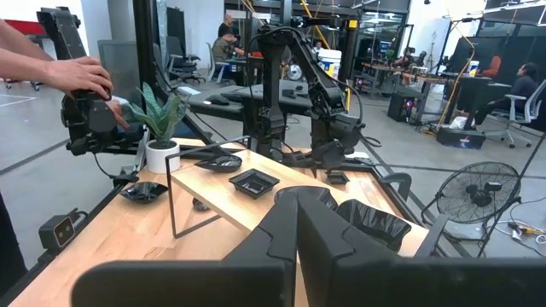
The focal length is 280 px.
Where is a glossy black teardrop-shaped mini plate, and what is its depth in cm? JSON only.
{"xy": [224, 163], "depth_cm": 51.2}
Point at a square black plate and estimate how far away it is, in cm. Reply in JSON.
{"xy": [252, 182], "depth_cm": 45.6}
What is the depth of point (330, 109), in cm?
69.0
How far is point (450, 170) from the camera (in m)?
3.010
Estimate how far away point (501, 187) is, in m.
1.637
